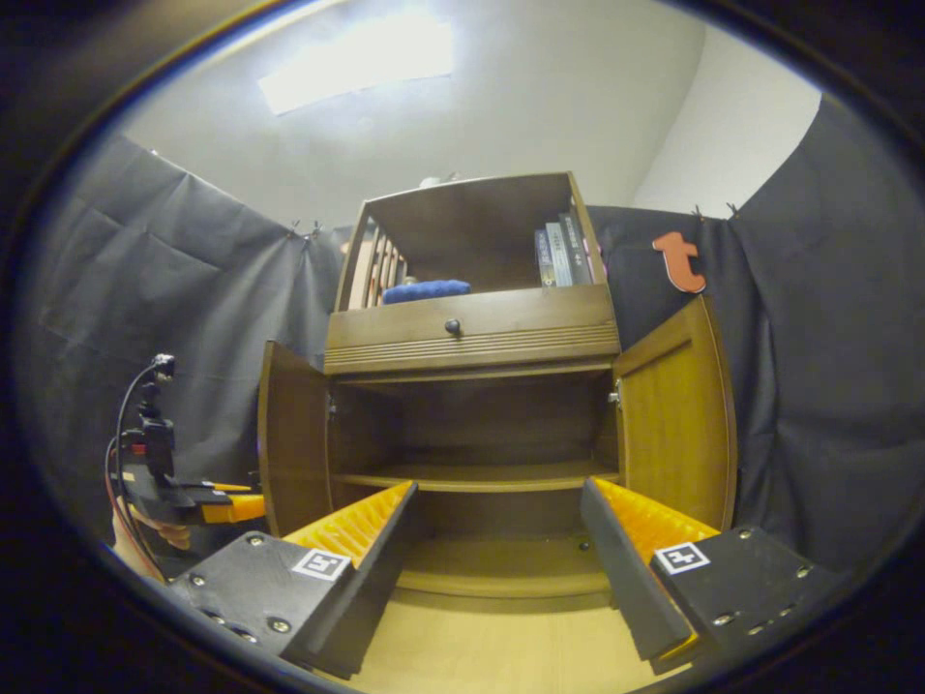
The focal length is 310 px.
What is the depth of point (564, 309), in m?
0.495
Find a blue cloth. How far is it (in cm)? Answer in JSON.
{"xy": [426, 289], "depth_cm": 58.2}
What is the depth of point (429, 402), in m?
0.729
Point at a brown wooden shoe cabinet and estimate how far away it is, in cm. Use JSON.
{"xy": [471, 329], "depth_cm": 50.1}
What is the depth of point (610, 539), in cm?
9.7
